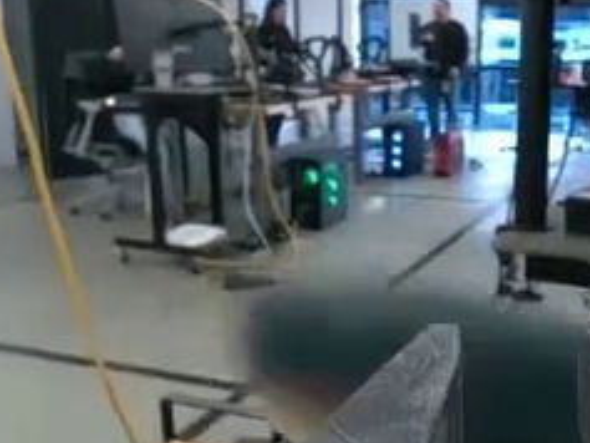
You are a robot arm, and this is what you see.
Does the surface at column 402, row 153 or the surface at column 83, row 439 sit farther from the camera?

The surface at column 402, row 153.

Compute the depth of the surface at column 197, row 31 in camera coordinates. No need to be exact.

Somewhere near 4.5 m.

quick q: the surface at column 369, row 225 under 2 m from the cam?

Nope.

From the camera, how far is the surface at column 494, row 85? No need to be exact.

5.6 m from the camera.

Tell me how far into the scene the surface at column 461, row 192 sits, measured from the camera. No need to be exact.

I'd estimate 5.3 m.

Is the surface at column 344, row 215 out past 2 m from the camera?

Yep.

